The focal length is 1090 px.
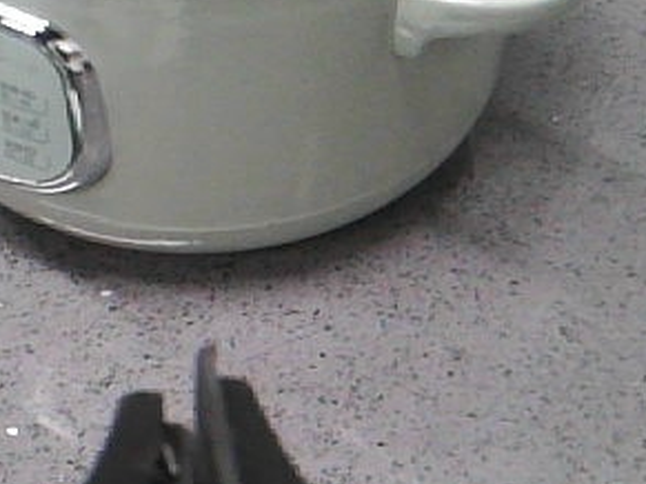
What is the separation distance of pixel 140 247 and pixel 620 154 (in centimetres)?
20.3

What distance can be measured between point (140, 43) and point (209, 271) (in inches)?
4.56

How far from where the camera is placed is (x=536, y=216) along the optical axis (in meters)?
0.43

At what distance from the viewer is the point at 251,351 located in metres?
0.38

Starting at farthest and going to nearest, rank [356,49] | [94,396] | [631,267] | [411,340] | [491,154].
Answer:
[491,154] > [631,267] > [411,340] > [94,396] > [356,49]

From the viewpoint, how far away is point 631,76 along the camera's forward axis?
496 mm

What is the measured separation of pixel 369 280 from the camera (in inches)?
16.03

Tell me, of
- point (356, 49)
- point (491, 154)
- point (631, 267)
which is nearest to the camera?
point (356, 49)

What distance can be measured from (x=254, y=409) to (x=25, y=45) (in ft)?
0.76

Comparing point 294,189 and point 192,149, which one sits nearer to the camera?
point 192,149

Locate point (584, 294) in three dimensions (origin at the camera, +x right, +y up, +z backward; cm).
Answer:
(9.2, -1.8, -41.2)

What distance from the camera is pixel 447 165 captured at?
450mm

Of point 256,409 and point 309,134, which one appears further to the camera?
point 309,134

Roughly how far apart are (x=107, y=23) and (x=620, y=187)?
9.07 inches

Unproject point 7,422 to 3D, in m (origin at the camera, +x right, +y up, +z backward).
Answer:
(-0.103, -0.060, -0.354)

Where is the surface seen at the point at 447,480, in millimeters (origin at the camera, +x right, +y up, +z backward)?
(38, -74, -356)

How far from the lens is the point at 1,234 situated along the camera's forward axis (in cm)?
40.6

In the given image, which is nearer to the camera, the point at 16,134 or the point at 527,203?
the point at 16,134

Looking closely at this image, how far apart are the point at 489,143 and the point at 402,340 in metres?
0.11

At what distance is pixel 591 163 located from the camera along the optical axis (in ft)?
1.50

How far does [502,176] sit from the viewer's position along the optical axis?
0.45m

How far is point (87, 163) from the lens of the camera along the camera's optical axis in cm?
34.0
